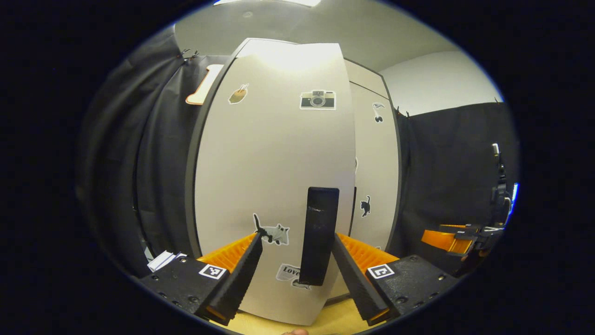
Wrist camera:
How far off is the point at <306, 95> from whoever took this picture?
17.6 centimeters

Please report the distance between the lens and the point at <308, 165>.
16.4 centimeters

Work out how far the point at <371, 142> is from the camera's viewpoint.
32.3 centimeters

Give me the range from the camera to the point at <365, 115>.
33.2 centimeters

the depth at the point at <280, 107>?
17.5 centimeters

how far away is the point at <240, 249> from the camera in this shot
10.2 centimeters

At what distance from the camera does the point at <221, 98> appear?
18.4 centimeters

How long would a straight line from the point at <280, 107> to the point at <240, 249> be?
18.4 centimeters

